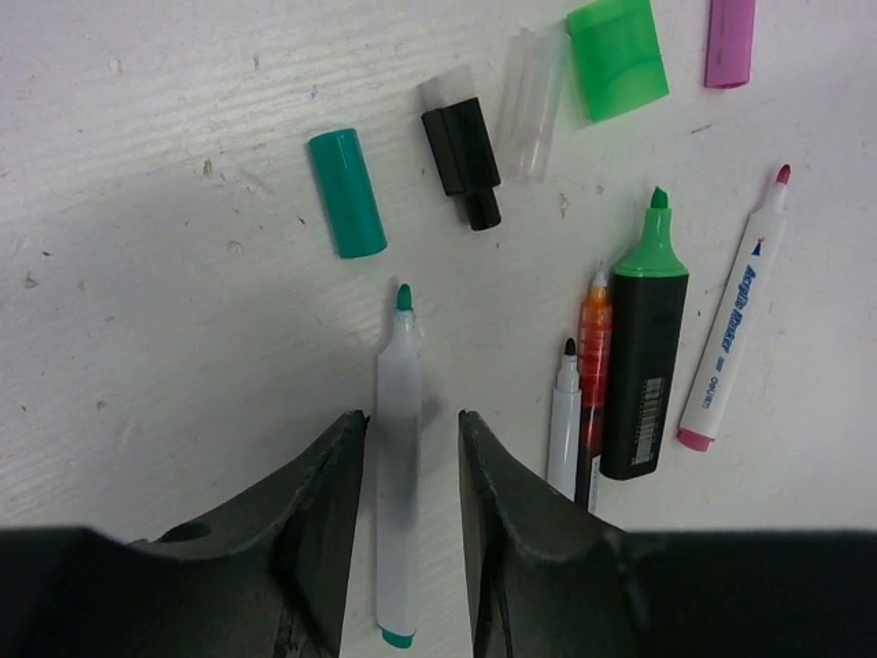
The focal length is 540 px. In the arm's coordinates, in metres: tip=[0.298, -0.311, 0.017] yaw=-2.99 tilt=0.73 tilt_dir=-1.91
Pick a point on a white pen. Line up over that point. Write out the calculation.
White pen: at (400, 384)
Where the gripper would land: (409, 414)
Offset right in the image ≈ -0.003 m
Offset up in the image ≈ 0.009 m
Image right, in the arm's axes = (cos(yaw), sin(yaw)) = (cos(-2.99), sin(-2.99)) = (-0.989, -0.151)
Image up, in the arm's axes = (-sin(yaw), cos(yaw)) = (0.151, -0.989)
Move = offset right * image right + offset up * image up = -0.003 * (-0.989, -0.151) + 0.009 * (0.151, -0.989) = (0.004, -0.008) m
New position = tip + move = (0.298, -0.311) + (0.004, -0.008) = (0.302, -0.319) m
Length of the move = sqrt(0.004^2 + (-0.008)^2) = 0.009 m
Lined up to begin with (within 0.02 m)? 0.009 < 0.02, so yes
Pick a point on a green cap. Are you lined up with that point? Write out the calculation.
Green cap: at (617, 51)
Where the gripper would land: (409, 414)
Offset right in the image ≈ 0.061 m
Offset up in the image ≈ 0.103 m
Image right, in the arm's axes = (cos(yaw), sin(yaw)) = (cos(-2.99), sin(-2.99)) = (-0.989, -0.151)
Image up, in the arm's axes = (-sin(yaw), cos(yaw)) = (0.151, -0.989)
Move = offset right * image right + offset up * image up = 0.061 * (-0.989, -0.151) + 0.103 * (0.151, -0.989) = (-0.045, -0.111) m
New position = tip + move = (0.298, -0.311) + (-0.045, -0.111) = (0.253, -0.422) m
Length of the move = sqrt((-0.045)^2 + (-0.111)^2) = 0.120 m
Lined up (within 0.02 m)? 0.120 >= 0.02, so no
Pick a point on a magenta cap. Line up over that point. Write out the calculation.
Magenta cap: at (732, 61)
Where the gripper would land: (409, 414)
Offset right in the image ≈ 0.112 m
Offset up in the image ≈ 0.107 m
Image right, in the arm's axes = (cos(yaw), sin(yaw)) = (cos(-2.99), sin(-2.99)) = (-0.989, -0.151)
Image up, in the arm's axes = (-sin(yaw), cos(yaw)) = (0.151, -0.989)
Move = offset right * image right + offset up * image up = 0.112 * (-0.989, -0.151) + 0.107 * (0.151, -0.989) = (-0.095, -0.123) m
New position = tip + move = (0.298, -0.311) + (-0.095, -0.123) = (0.203, -0.434) m
Length of the move = sqrt((-0.095)^2 + (-0.123)^2) = 0.155 m
Lined up to begin with (within 0.02 m)? 0.155 >= 0.02, so no
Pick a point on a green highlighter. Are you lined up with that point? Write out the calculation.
Green highlighter: at (650, 281)
Where the gripper would land: (409, 414)
Offset right in the image ≈ 0.077 m
Offset up in the image ≈ 0.036 m
Image right, in the arm's axes = (cos(yaw), sin(yaw)) = (cos(-2.99), sin(-2.99)) = (-0.989, -0.151)
Image up, in the arm's axes = (-sin(yaw), cos(yaw)) = (0.151, -0.989)
Move = offset right * image right + offset up * image up = 0.077 * (-0.989, -0.151) + 0.036 * (0.151, -0.989) = (-0.071, -0.047) m
New position = tip + move = (0.298, -0.311) + (-0.071, -0.047) = (0.227, -0.358) m
Length of the move = sqrt((-0.071)^2 + (-0.047)^2) = 0.085 m
Lined up (within 0.02 m)? 0.085 >= 0.02, so no
